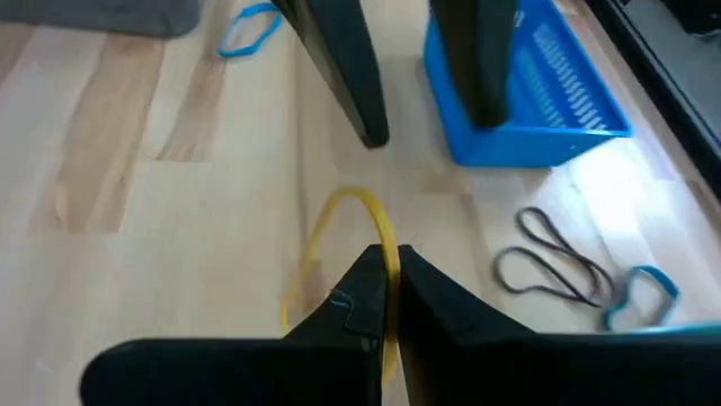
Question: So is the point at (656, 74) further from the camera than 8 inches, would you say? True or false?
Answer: true

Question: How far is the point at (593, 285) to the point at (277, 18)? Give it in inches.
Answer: 12.5 inches

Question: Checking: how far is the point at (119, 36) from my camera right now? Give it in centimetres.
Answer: 26.9 centimetres

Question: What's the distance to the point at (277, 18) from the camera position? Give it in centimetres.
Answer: 31.3 centimetres

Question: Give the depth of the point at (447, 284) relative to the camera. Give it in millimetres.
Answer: 78 millimetres

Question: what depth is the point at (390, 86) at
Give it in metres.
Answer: 0.299 metres

